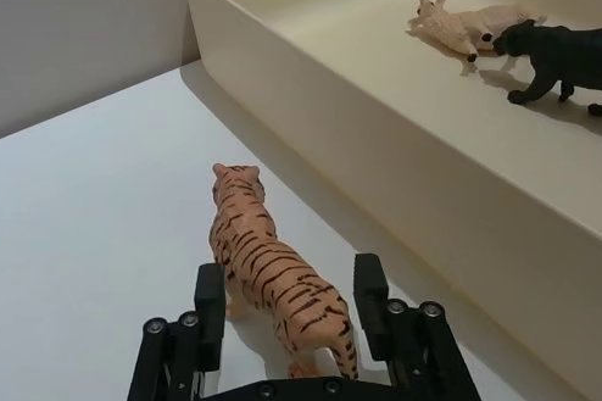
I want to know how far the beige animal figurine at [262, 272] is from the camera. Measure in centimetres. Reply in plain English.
The distance between the lens and the beige animal figurine at [262, 272] is 15.9 centimeters.

